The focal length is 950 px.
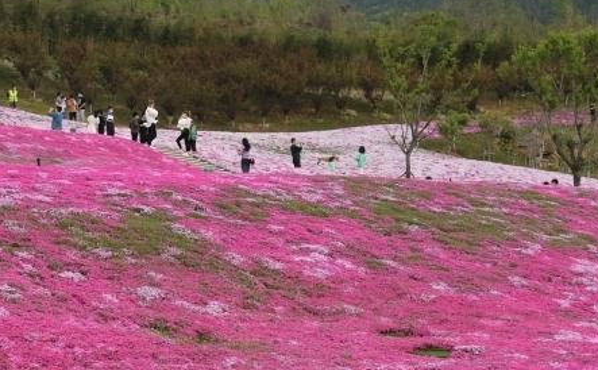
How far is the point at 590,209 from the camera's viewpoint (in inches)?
1647

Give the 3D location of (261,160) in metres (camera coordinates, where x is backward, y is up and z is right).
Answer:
(-63.55, 1.63, -2.42)

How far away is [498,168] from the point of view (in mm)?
71115

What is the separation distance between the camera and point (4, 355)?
65.0 feet

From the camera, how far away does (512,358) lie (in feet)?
71.7

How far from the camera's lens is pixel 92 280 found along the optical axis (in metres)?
25.9

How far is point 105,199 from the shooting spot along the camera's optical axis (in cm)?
3300

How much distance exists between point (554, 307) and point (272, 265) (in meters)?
9.00

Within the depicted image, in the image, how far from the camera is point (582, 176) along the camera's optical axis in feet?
238

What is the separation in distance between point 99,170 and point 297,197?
27.0 feet

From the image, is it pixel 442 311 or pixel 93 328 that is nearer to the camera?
pixel 93 328

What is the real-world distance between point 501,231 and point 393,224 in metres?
4.57

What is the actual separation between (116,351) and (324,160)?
46.7 metres

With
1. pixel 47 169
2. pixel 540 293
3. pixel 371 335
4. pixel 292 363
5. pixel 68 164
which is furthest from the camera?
pixel 68 164

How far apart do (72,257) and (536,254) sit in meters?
16.9

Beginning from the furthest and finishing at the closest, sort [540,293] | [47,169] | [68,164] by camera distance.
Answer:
[68,164] > [47,169] > [540,293]

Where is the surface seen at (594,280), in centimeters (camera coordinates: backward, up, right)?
(-3269, -336, 1041)

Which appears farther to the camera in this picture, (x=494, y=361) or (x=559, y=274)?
(x=559, y=274)

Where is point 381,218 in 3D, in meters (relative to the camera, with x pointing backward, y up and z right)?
(-36.62, -1.28, 3.18)

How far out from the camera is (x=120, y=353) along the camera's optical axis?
21.0m

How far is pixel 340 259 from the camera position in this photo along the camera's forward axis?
103 ft

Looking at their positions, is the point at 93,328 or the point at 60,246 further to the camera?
the point at 60,246

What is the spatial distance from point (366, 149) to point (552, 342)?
53.6 m
